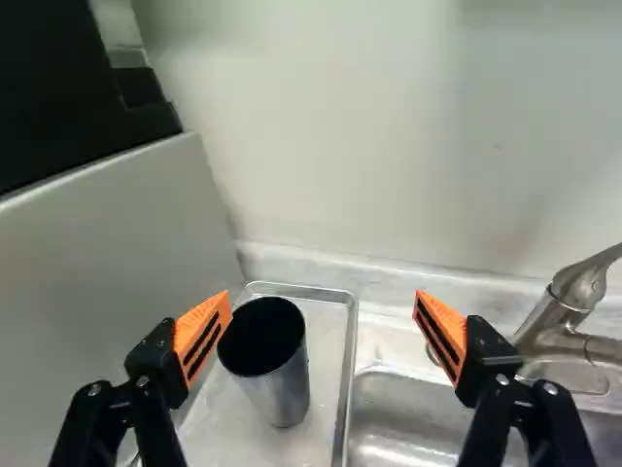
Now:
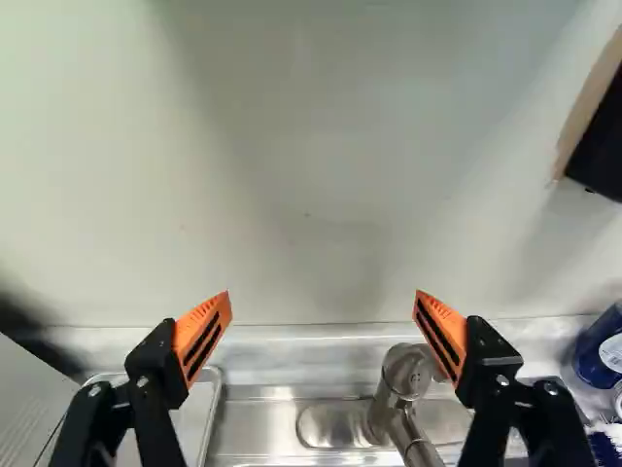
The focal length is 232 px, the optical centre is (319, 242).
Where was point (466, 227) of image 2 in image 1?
out of view
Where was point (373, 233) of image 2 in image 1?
[550, 169]
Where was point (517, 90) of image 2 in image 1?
out of view
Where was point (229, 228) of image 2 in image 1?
[423, 154]
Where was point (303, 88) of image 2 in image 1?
[539, 34]
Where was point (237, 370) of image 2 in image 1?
[367, 299]
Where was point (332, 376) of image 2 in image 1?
hidden
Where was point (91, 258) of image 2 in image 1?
[298, 174]
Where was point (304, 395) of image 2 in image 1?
hidden
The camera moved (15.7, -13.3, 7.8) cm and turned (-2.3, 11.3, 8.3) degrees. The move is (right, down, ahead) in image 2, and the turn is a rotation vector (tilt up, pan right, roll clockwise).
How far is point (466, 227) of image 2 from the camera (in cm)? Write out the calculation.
Same point in image 1: out of view, so can't triangulate
Depth by eye ≈ 25.5 cm
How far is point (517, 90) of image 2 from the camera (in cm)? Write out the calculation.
Same point in image 1: out of view, so can't triangulate
Depth by eye ≈ 17.5 cm
